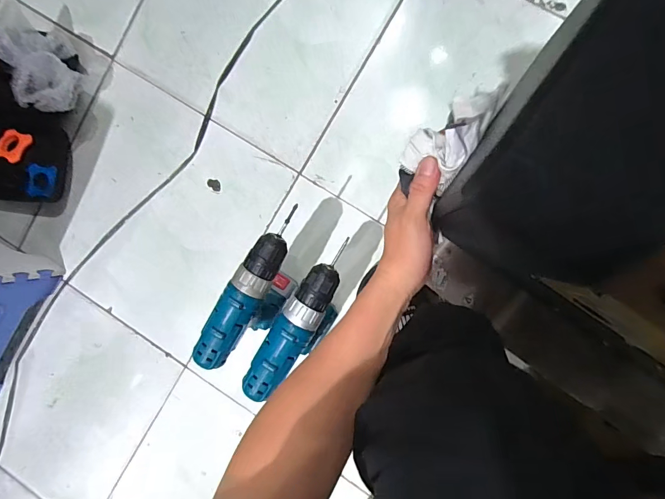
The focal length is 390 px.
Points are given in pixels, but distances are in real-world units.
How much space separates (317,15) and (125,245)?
0.512 m

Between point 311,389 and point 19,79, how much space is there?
710 mm

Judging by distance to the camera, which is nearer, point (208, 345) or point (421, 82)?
point (208, 345)

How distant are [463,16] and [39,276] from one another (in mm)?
831

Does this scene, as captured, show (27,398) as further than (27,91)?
Yes

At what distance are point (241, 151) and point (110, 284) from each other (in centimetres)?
34.5

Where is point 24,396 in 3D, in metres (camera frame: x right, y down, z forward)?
(-0.604, 0.288, 0.733)

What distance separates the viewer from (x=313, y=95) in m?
0.641

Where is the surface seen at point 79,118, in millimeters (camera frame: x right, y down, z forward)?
(-458, -235, 692)

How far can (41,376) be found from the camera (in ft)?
2.394

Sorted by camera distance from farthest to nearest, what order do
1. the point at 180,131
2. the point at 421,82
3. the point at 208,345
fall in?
the point at 180,131, the point at 421,82, the point at 208,345

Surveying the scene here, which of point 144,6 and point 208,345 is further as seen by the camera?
point 144,6

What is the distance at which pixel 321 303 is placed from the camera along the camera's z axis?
17.76 inches

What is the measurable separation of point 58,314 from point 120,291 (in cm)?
14.6

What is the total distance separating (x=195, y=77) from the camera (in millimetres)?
664

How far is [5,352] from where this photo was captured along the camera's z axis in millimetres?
706

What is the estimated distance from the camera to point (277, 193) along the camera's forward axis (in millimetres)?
657

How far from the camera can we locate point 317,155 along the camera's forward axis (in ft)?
2.121

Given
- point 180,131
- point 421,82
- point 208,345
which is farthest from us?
point 180,131

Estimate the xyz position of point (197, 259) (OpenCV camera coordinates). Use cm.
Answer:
(-23.7, 1.8, 67.1)

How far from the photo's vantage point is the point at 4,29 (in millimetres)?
604

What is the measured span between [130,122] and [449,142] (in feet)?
1.984

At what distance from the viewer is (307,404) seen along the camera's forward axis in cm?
31.3
